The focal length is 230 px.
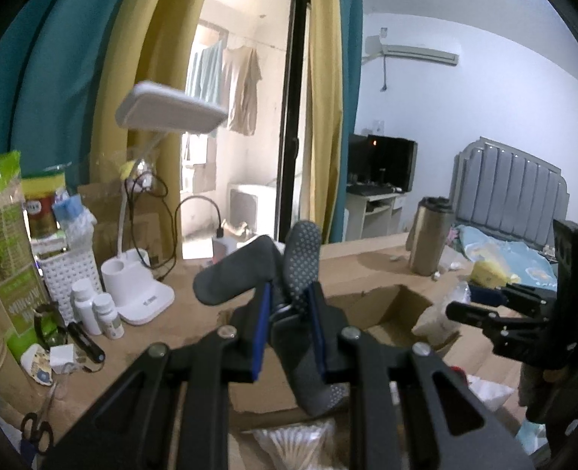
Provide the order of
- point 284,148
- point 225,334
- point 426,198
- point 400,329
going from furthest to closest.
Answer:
point 284,148 → point 426,198 → point 400,329 → point 225,334

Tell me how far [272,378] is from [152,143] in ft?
0.972

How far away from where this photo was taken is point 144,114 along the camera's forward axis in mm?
147

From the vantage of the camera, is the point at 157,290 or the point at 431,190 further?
the point at 431,190

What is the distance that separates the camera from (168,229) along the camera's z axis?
1.401ft

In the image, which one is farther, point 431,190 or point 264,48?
point 431,190

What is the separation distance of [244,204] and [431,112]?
85.51 inches

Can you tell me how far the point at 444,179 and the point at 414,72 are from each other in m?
1.096

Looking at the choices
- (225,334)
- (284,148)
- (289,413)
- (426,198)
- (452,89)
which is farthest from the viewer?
(452,89)

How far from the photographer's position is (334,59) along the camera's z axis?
2.815 ft

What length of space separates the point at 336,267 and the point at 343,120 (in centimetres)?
91.2

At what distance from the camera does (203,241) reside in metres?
2.370

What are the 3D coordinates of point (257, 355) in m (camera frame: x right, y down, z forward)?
(-0.011, 0.041, 0.071)

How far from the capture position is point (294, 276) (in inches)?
4.67

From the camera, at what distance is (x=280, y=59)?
129.4 cm

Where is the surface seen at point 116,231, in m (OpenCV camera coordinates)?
(-0.300, -0.005, 0.320)

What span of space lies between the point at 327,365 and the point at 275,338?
0.049 m

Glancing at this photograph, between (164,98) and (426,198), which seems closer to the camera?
(164,98)

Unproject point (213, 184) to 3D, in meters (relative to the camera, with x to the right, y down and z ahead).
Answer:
(-0.823, -0.554, 2.390)

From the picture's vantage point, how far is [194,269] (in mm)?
433

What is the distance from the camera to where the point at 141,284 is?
1.002 ft

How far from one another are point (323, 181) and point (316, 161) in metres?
0.106

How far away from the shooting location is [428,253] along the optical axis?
432 millimetres
